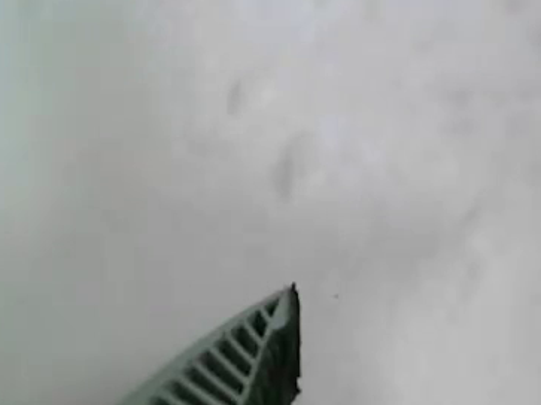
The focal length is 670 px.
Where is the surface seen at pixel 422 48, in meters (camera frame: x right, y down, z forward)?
(0.043, -0.044, 0.187)

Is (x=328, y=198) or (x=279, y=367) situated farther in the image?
(x=328, y=198)

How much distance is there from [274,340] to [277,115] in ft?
0.299

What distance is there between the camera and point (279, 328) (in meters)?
0.114

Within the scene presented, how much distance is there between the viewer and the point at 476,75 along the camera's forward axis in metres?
0.181

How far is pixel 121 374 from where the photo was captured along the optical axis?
180mm

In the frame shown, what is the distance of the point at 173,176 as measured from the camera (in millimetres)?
192

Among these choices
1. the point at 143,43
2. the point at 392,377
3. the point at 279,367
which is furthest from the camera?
the point at 143,43

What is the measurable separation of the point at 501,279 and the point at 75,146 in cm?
12.5

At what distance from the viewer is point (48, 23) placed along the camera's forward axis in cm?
21.5

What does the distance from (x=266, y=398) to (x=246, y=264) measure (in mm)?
77

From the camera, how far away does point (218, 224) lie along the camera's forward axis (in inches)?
7.31

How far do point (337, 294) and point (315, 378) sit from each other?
22 millimetres

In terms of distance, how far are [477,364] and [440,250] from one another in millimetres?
29

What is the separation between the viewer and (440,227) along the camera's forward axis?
0.565 ft

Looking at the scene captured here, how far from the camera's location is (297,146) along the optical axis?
187 mm

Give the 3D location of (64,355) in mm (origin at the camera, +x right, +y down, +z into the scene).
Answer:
(-54, 40, 185)

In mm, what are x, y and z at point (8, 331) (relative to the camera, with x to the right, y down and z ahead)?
(-70, 34, 190)

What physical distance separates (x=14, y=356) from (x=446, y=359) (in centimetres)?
11.3

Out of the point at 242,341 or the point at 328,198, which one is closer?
the point at 242,341

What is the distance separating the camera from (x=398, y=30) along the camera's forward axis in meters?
0.190

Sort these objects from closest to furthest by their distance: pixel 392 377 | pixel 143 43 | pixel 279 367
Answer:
pixel 279 367, pixel 392 377, pixel 143 43
